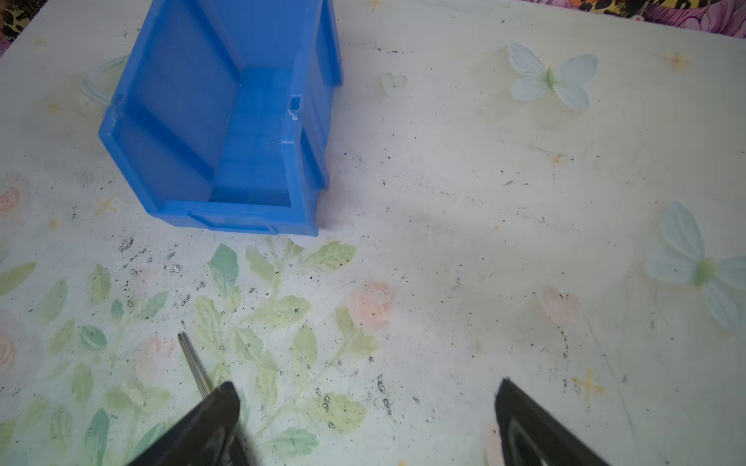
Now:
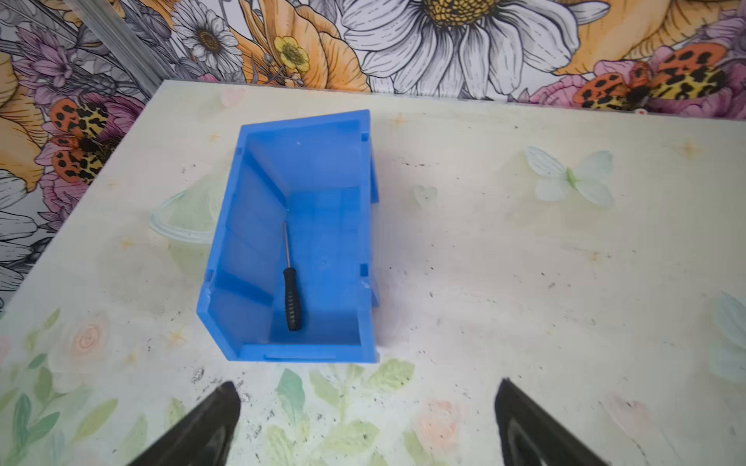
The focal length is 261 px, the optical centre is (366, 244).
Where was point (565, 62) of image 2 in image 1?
out of view
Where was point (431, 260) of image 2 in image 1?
[389, 150]
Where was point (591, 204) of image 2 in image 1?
[565, 108]
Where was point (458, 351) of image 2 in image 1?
[403, 237]
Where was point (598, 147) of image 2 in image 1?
[586, 50]
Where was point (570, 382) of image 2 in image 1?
[509, 273]
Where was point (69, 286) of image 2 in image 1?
out of view
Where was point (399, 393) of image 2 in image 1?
[336, 273]
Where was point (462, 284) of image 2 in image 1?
[417, 175]
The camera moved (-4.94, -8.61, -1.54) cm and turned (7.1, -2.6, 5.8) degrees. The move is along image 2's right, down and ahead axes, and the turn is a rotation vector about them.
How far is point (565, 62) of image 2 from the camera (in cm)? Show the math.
In image 1: out of view, so can't triangulate
Estimated depth ≈ 35.1 cm
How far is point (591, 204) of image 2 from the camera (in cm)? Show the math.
In image 1: (565, 108)
Lens distortion: small, but non-square pixels can throw off triangulation
Estimated depth ≈ 32.2 cm
